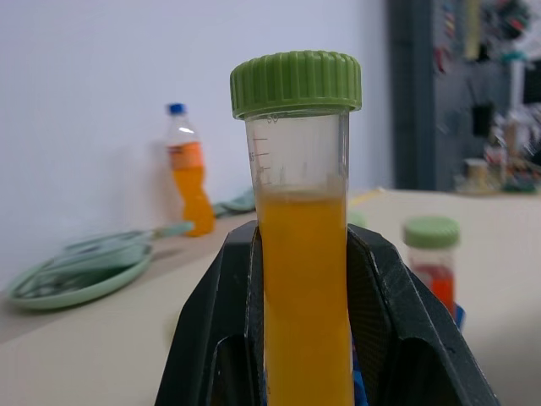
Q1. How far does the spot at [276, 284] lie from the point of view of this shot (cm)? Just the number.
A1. 8.9

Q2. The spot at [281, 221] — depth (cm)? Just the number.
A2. 8.5

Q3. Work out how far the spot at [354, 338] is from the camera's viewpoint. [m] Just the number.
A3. 0.083

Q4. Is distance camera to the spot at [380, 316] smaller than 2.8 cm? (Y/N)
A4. N.

